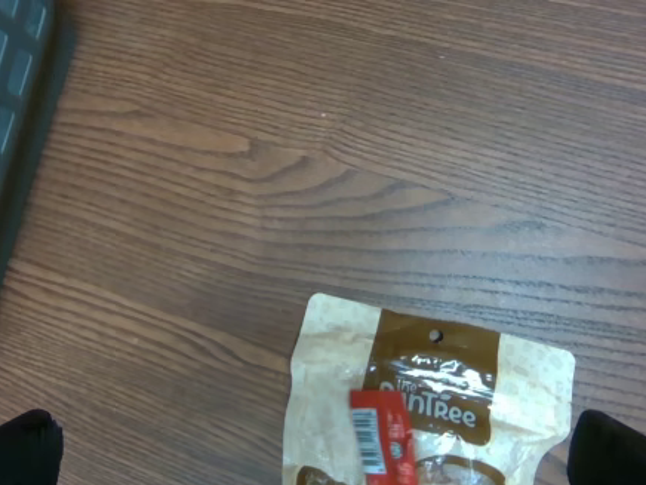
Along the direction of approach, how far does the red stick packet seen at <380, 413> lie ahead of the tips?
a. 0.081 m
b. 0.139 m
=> b
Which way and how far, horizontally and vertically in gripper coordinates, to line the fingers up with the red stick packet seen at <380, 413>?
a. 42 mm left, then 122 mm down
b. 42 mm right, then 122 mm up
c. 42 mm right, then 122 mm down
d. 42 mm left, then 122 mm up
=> c
